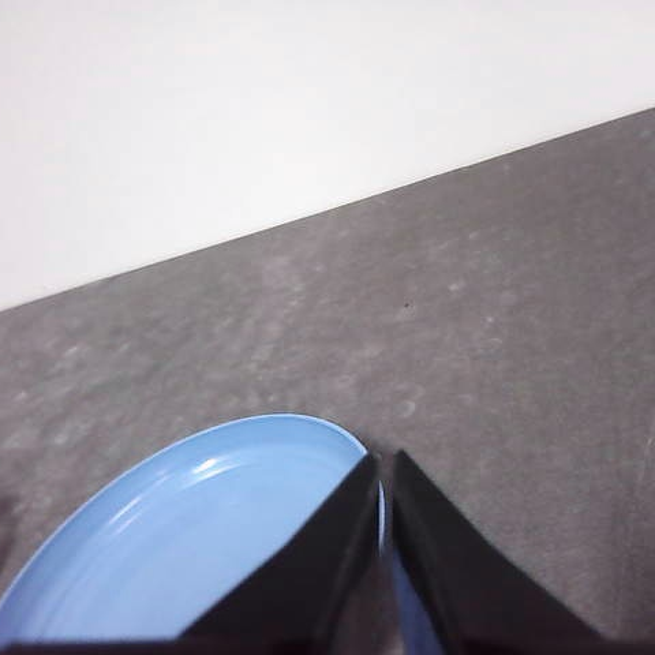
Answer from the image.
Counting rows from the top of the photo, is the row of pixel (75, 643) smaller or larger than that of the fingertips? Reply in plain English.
The row number is larger for pixel (75, 643).
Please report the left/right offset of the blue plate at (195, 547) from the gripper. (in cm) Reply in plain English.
The lateral shift required before the jaws line up with the blue plate at (195, 547) is 9.7 centimetres left.
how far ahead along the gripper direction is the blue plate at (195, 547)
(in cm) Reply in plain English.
Measured along the approach axis, the fingertips are short of the blue plate at (195, 547) by 15.3 centimetres.
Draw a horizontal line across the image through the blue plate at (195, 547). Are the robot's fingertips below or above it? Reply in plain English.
The robot's fingertips appear above the blue plate at (195, 547) in the image.
